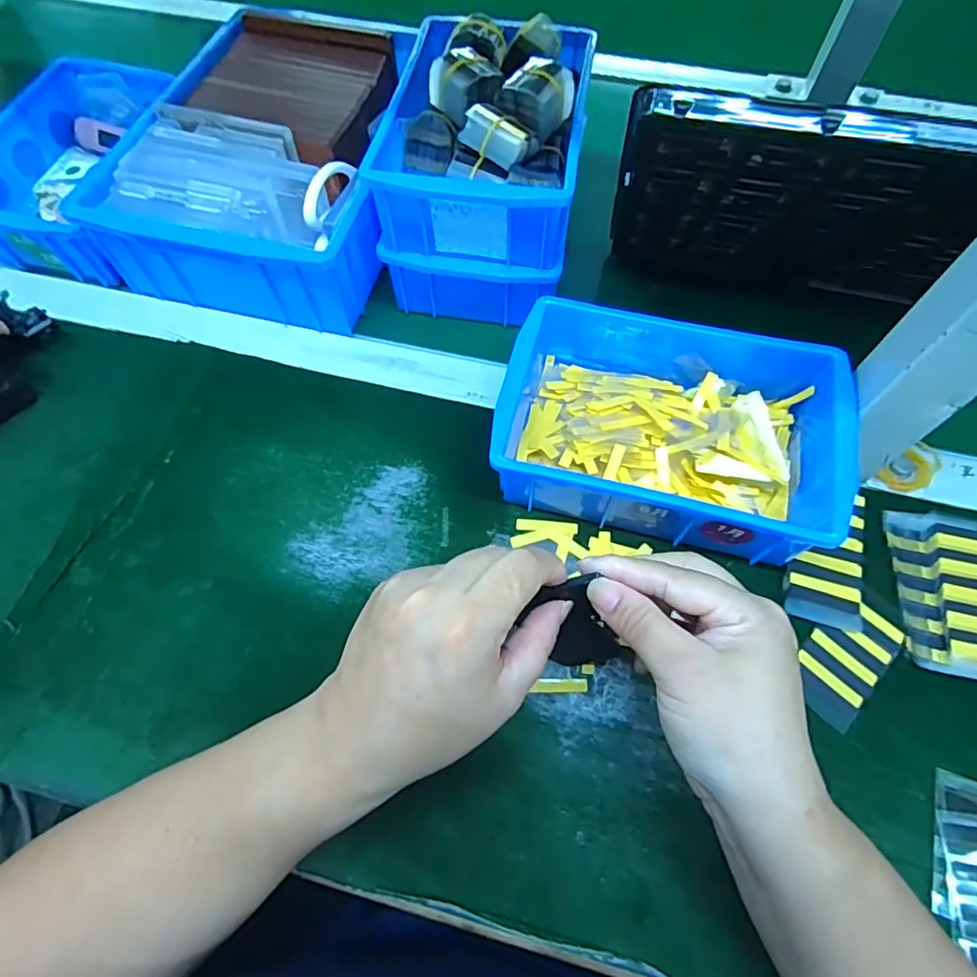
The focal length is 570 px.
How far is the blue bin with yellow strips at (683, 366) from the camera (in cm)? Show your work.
Endpoints: (495, 404), (858, 469)
Actual size ≈ 23.9 cm
Size in pixels = √((858 - 495)² + (469 - 404)²) = 369 px
Distance from the camera = focal length × actual size / size in pixels = 570 × 23.9 / 369 = 36.9 cm
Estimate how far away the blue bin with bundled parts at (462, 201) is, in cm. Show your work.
Endpoints: (454, 16), (454, 257)
Actual size ≈ 17.2 cm
Size in pixels = 257 - 16 = 241 px
Distance from the camera = focal length × actual size / size in pixels = 570 × 17.2 / 241 = 40.7 cm
